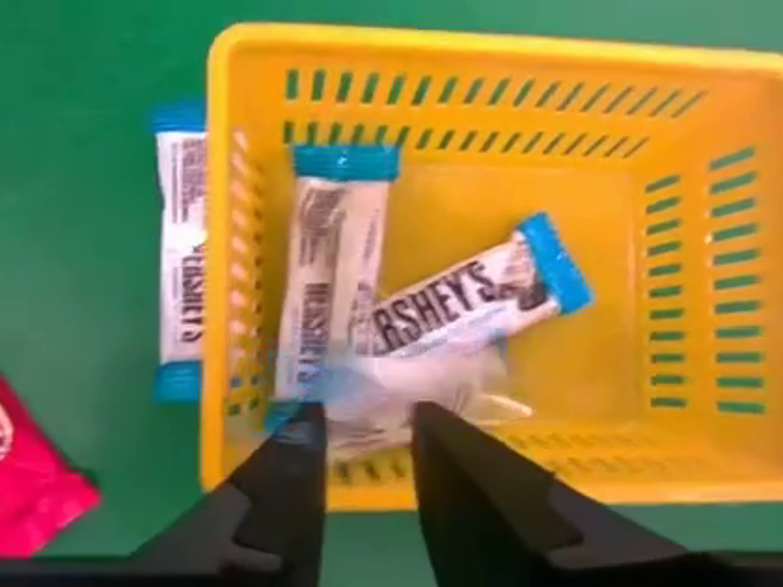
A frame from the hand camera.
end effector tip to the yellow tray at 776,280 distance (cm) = 12
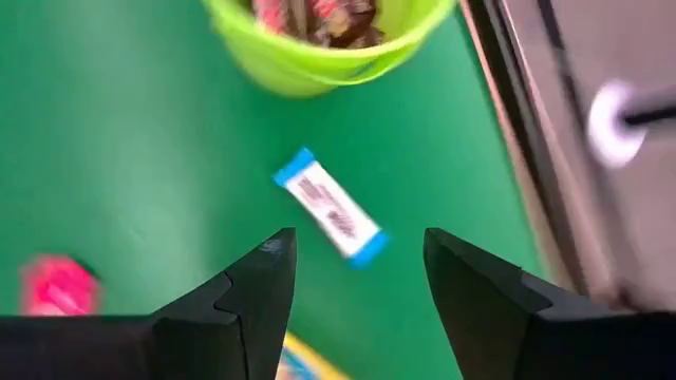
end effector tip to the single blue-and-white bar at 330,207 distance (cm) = 14
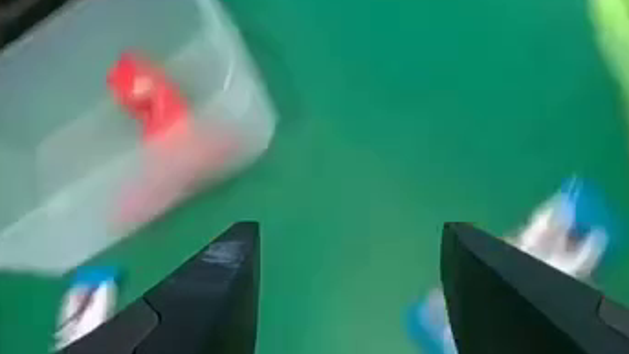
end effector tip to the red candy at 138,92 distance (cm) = 27
